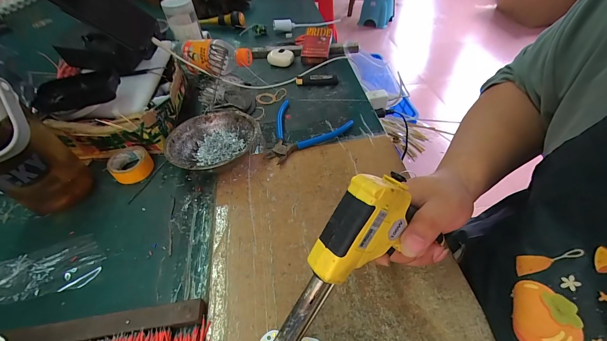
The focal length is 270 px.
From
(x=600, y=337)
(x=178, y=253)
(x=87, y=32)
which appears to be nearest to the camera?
(x=600, y=337)

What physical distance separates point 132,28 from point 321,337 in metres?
0.46

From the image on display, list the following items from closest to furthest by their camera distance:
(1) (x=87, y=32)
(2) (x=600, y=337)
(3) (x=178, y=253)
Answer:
(2) (x=600, y=337) < (3) (x=178, y=253) < (1) (x=87, y=32)

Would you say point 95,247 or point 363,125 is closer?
point 95,247

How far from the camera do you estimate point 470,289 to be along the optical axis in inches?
10.69

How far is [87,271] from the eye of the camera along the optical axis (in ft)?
0.99

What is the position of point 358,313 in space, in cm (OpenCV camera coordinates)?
(5.2, 13.7, 26.2)

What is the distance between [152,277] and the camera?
0.30 meters

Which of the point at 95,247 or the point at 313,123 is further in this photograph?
the point at 313,123

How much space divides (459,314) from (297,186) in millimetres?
220

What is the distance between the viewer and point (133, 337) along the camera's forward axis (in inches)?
9.71

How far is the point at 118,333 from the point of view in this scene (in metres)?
0.25

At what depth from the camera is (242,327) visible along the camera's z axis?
0.26 m

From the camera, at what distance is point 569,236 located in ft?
0.68

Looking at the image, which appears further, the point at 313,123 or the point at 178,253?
the point at 313,123

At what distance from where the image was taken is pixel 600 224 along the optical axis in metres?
0.19

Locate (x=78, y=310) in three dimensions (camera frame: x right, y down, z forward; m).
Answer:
(-0.227, 0.141, 0.276)

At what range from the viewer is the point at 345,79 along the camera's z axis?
54.2 cm

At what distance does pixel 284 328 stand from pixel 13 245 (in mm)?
357

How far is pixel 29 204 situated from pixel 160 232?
0.543 ft

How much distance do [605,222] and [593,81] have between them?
4.56 inches

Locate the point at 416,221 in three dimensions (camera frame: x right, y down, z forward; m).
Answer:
(0.092, 0.041, 0.222)

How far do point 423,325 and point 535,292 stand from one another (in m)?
0.09
